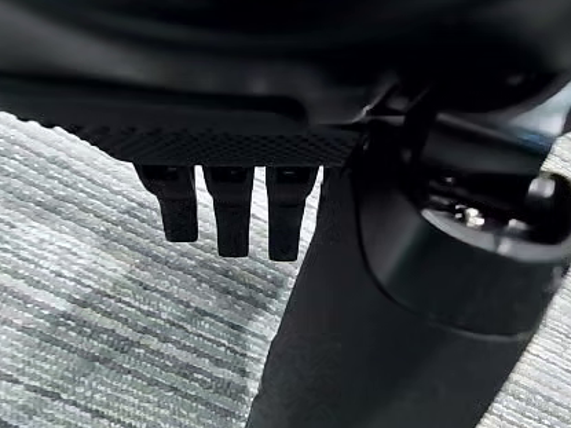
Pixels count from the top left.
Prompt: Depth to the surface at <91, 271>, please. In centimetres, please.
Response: ~18.4 cm

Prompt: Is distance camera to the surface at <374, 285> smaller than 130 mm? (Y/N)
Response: Y

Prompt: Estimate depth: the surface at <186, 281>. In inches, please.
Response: ~7.7 in

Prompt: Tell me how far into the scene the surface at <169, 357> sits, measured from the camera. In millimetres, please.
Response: ~182 mm

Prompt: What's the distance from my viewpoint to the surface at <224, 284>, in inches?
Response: ~8.0 in

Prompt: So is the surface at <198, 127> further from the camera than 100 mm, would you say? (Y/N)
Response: N

